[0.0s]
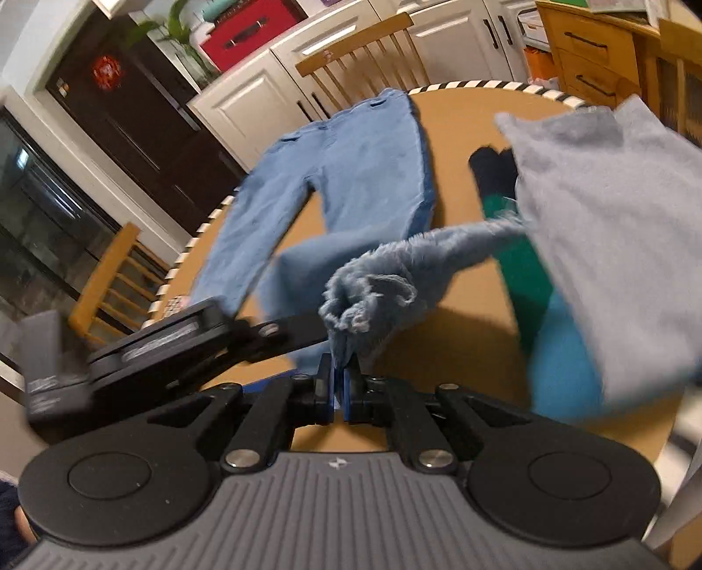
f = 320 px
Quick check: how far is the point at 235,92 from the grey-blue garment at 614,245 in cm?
Best guess: 145.3 cm.
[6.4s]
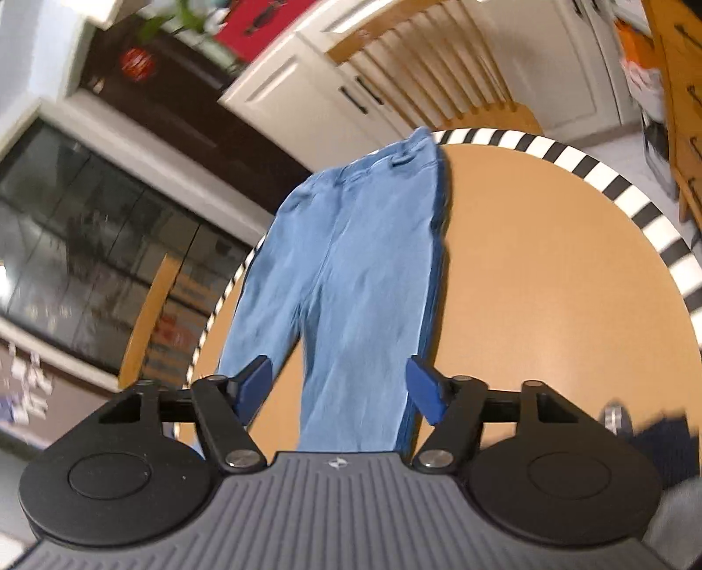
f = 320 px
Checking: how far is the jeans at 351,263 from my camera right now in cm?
38.9 cm, roughly.
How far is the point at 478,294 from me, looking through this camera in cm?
Depth: 26.0 cm.
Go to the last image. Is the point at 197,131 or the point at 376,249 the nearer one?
The closer one is the point at 376,249.
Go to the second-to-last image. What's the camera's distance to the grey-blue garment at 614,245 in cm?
12.5 cm from the camera.
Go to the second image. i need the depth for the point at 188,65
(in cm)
Looks like 136.2 cm.
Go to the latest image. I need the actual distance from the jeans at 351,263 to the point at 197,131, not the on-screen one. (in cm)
Close to 197.6 cm.
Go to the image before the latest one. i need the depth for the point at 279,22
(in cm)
Estimated at 100.3 cm.
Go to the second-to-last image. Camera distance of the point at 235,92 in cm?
Looks like 116.2 cm.
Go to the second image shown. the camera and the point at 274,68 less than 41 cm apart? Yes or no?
No.
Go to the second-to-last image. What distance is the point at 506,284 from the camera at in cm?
Approximately 17.5 cm.
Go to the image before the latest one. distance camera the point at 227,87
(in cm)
Somewhere near 114.3 cm.
